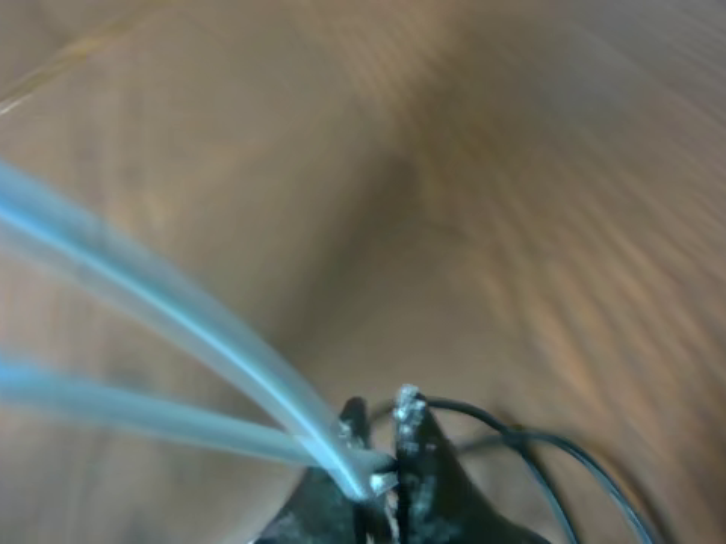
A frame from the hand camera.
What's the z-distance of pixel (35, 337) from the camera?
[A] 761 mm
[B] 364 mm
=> B
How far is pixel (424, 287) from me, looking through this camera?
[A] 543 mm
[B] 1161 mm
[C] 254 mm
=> C
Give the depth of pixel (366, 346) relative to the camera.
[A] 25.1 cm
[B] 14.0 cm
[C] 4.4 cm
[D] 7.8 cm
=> A
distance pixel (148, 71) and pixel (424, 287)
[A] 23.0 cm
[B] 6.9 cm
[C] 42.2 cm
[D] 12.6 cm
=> C
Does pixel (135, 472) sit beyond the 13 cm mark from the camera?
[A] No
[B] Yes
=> B
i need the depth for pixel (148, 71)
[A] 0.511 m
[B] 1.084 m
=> A
